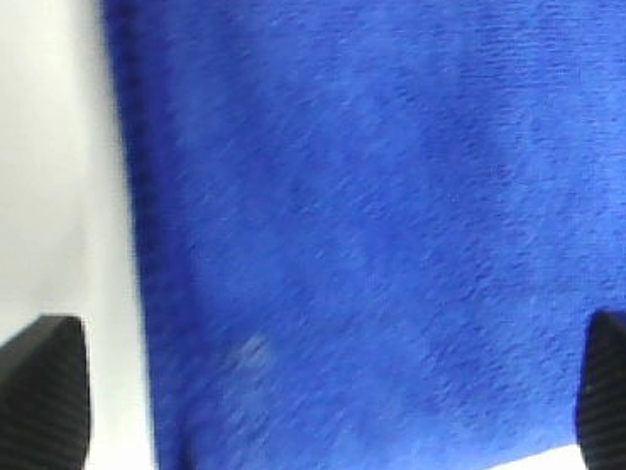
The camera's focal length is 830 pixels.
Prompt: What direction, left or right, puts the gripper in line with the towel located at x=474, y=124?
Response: Right

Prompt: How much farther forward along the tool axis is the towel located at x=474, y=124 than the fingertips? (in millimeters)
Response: 57 millimeters

